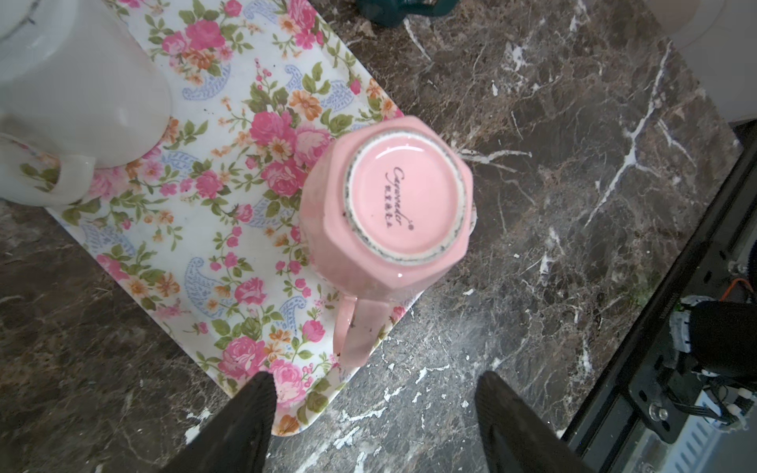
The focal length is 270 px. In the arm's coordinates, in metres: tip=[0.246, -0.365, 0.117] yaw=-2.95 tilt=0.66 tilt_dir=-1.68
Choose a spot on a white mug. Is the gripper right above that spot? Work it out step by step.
White mug: at (85, 94)
Where the gripper would land: (340, 334)
Gap right in the image ≈ -0.131 m
Gap up in the image ≈ 0.120 m
Image right, in the arm's axes = (cos(yaw), sin(yaw)) = (cos(-2.95), sin(-2.95)) = (-0.982, -0.190)
Image up, in the arm's axes = (-sin(yaw), cos(yaw)) = (0.190, -0.982)
Move = gap right · image right + gap up · image up = -0.131 · (-0.982, -0.190) + 0.120 · (0.190, -0.982) = (0.151, -0.093) m
Goal = tip + move = (0.246, -0.365) + (0.151, -0.093) = (0.397, -0.458) m
Distance to move = √(0.151² + (-0.093)²) = 0.177 m
Lined up (within 0.02 m)? 0.177 ≥ 0.02, so no
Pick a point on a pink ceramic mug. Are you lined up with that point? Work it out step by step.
Pink ceramic mug: at (387, 191)
Where the gripper would land: (340, 334)
Gap right in the image ≈ 0.005 m
Gap up in the image ≈ 0.065 m
Image right, in the arm's axes = (cos(yaw), sin(yaw)) = (cos(-2.95), sin(-2.95)) = (-0.982, -0.190)
Image up, in the arm's axes = (-sin(yaw), cos(yaw)) = (0.190, -0.982)
Move = gap right · image right + gap up · image up = 0.005 · (-0.982, -0.190) + 0.065 · (0.190, -0.982) = (0.007, -0.065) m
Goal = tip + move = (0.246, -0.365) + (0.007, -0.065) = (0.253, -0.430) m
Distance to move = √(0.007² + (-0.065)²) = 0.065 m
Lined up (within 0.02 m)? 0.065 ≥ 0.02, so no
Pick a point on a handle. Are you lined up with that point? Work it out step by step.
Handle: at (77, 166)
Where the gripper would land: (340, 334)
Gap right in the image ≈ -0.156 m
Gap up in the image ≈ 0.100 m
Image right, in the arm's axes = (cos(yaw), sin(yaw)) = (cos(-2.95), sin(-2.95)) = (-0.982, -0.190)
Image up, in the arm's axes = (-sin(yaw), cos(yaw)) = (0.190, -0.982)
Move = gap right · image right + gap up · image up = -0.156 · (-0.982, -0.190) + 0.100 · (0.190, -0.982) = (0.172, -0.069) m
Goal = tip + move = (0.246, -0.365) + (0.172, -0.069) = (0.418, -0.434) m
Distance to move = √(0.172² + (-0.069)²) = 0.185 m
Lined up (within 0.02 m)? 0.185 ≥ 0.02, so no
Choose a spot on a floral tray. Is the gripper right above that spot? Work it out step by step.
Floral tray: at (185, 220)
Where the gripper would land: (340, 334)
Gap right in the image ≈ -0.106 m
Gap up in the image ≈ 0.075 m
Image right, in the arm's axes = (cos(yaw), sin(yaw)) = (cos(-2.95), sin(-2.95)) = (-0.982, -0.190)
Image up, in the arm's axes = (-sin(yaw), cos(yaw)) = (0.190, -0.982)
Move = gap right · image right + gap up · image up = -0.106 · (-0.982, -0.190) + 0.075 · (0.190, -0.982) = (0.118, -0.054) m
Goal = tip + move = (0.246, -0.365) + (0.118, -0.054) = (0.364, -0.419) m
Distance to move = √(0.118² + (-0.054)²) = 0.130 m
Lined up (within 0.02 m)? 0.130 ≥ 0.02, so no
